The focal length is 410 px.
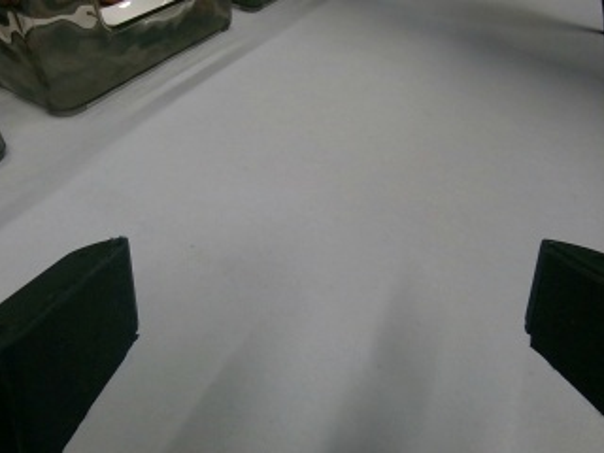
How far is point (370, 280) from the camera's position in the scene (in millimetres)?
160

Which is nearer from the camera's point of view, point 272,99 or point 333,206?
point 333,206

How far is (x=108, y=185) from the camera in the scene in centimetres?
17.4

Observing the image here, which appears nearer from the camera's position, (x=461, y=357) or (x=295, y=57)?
(x=461, y=357)

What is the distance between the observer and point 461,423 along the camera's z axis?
0.128 meters

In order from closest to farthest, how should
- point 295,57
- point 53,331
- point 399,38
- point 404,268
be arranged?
1. point 53,331
2. point 404,268
3. point 295,57
4. point 399,38

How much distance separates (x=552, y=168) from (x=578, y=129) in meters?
0.057

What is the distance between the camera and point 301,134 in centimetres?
21.6

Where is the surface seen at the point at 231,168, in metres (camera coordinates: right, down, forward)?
(-0.033, -0.027, 0.192)

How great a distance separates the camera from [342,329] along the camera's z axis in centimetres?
14.5

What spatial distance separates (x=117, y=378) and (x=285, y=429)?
53mm

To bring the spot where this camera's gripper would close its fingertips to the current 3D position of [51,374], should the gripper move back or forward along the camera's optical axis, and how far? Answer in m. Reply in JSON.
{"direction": "back", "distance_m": 0.050}

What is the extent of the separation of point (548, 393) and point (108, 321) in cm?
14.1

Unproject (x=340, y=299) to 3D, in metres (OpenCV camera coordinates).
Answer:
(0.014, 0.027, 0.153)

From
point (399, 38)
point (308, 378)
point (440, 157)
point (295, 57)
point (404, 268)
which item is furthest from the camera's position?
point (399, 38)

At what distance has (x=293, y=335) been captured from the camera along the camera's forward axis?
5.53 inches

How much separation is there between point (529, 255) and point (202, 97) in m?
0.183

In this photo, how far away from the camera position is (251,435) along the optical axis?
4.64 inches

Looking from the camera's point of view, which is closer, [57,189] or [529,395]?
[529,395]

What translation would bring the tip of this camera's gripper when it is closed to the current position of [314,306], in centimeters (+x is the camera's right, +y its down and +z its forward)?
(-0.3, 2.2, 3.5)

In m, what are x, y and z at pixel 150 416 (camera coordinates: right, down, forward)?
(-0.044, 0.055, 0.117)

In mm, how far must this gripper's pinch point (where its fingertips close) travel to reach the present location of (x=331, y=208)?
72

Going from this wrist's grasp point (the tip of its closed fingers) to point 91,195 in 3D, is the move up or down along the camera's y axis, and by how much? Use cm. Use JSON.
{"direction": "up", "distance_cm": 2.1}

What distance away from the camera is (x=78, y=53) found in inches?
7.42

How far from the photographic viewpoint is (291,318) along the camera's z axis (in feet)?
0.475

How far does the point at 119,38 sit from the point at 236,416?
0.189 metres

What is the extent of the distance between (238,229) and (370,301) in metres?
0.060
